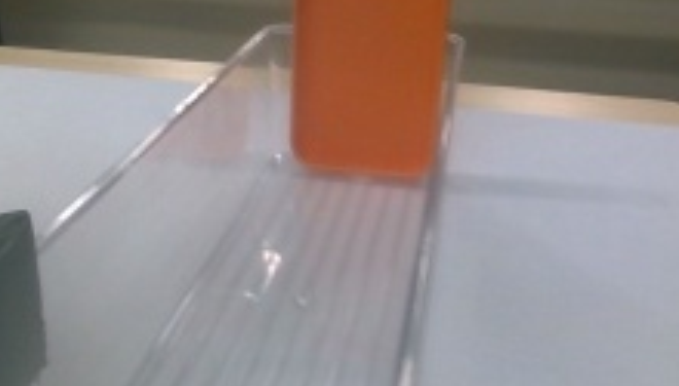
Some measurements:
### depth of the point at (x=445, y=242)
Measure in inches. A rough figure will do. Answer in a sentence.
In this image, the depth of the point at (x=445, y=242) is roughly 12 inches.

### In terms of depth, which comes first from the camera: the point at (x=646, y=29) or the point at (x=214, y=307)? Answer in a sentence.
Of the point at (x=646, y=29) and the point at (x=214, y=307), the camera is closer to the point at (x=214, y=307).

### Work out whether the point at (x=273, y=267) or the point at (x=47, y=125) is the more distant one. Answer in a sentence.
Ranking the point at (x=273, y=267) and the point at (x=47, y=125) by depth, the farther comes out as the point at (x=47, y=125).

### So how far away from us is the point at (x=112, y=319) in this picture (inches)? A rough figure will do. Answer in a sentence.
From the lens, the point at (x=112, y=319) is about 8 inches away.

### does the point at (x=510, y=264) sit further than 7 inches away from the lens
True or false?
true

### How far apart, point to point, are the point at (x=112, y=319) and the point at (x=214, y=307) (inches)? A rough figure will do. Answer in a sentence.
Going straight from the point at (x=112, y=319) to the point at (x=214, y=307) covers 2 inches.

